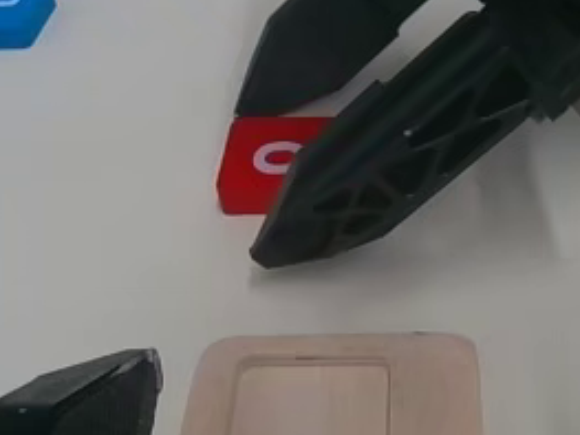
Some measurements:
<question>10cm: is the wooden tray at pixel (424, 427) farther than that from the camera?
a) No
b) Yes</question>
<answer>b</answer>
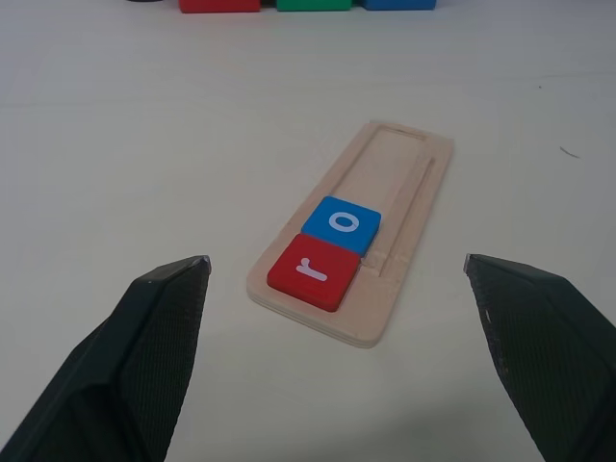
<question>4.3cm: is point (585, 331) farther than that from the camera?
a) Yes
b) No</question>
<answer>a</answer>
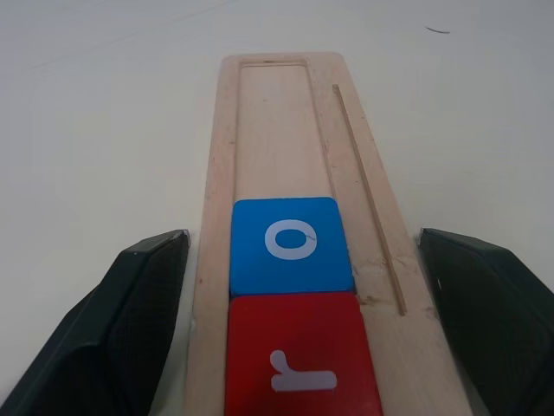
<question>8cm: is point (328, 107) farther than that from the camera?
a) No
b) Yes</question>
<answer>b</answer>
